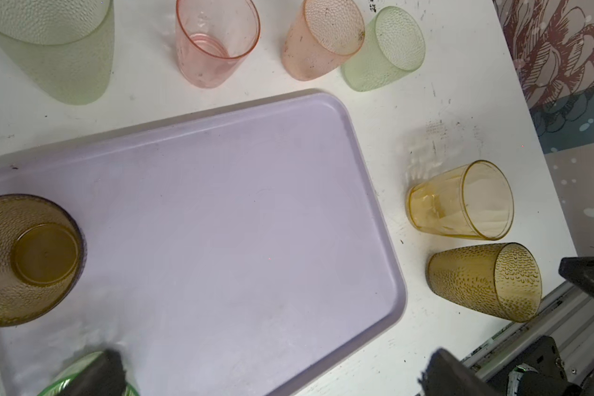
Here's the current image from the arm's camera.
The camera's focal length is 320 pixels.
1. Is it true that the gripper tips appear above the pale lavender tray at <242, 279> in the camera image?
No.
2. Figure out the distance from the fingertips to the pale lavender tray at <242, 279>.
The pale lavender tray at <242, 279> is 230 millimetres away.
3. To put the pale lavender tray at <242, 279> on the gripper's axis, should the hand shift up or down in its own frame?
In the gripper frame, the vertical direction toward the pale lavender tray at <242, 279> is down.
